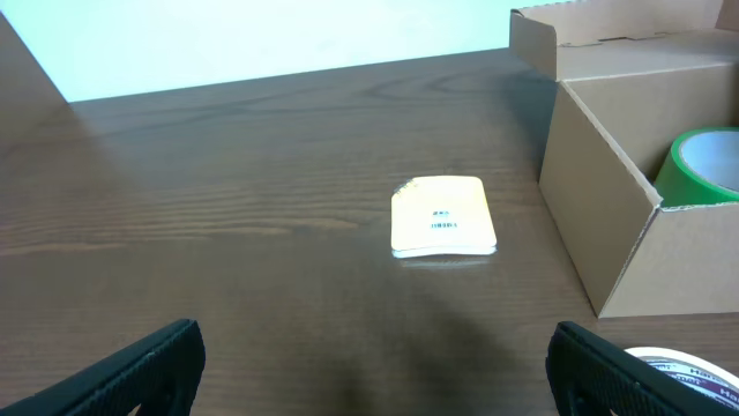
Which way should the box at (640,57) slide to reach the farther side edge of the photo, left or right?
A. left B. right
A
If the left and right halves of the photo were swapped, would the part of the box at (640,57) end up in the left half?
A. yes B. no
A
If this photo were placed immediately to the right of another photo, would the green roll at (696,180) be closer to the join than to this photo's outer edge?
A. no B. yes
A
If I tell the robot to shift its gripper leftward in the camera frame, will that help it reach the green roll at (696,180)?
A. no B. yes
A
